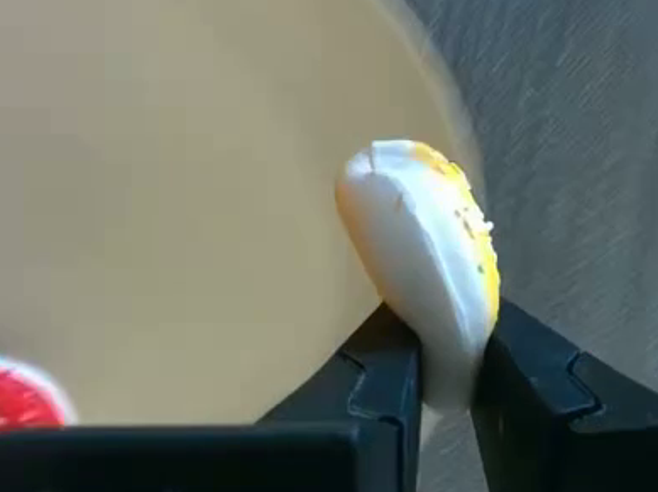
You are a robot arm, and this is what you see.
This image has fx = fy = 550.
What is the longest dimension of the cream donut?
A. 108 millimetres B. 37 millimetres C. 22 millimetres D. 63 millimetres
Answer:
B
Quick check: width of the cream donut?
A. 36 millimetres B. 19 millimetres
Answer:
B
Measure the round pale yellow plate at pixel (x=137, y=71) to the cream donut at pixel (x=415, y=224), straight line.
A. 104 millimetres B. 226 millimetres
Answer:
A
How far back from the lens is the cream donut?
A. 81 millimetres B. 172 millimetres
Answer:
A
